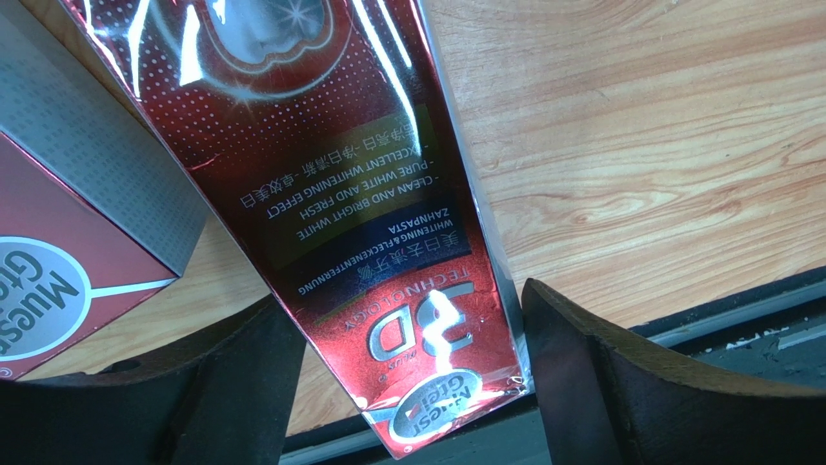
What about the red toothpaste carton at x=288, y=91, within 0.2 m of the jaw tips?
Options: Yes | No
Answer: Yes
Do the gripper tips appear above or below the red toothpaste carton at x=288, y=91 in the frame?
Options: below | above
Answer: below
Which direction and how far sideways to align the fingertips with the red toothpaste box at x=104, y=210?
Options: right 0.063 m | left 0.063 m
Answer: left 0.063 m
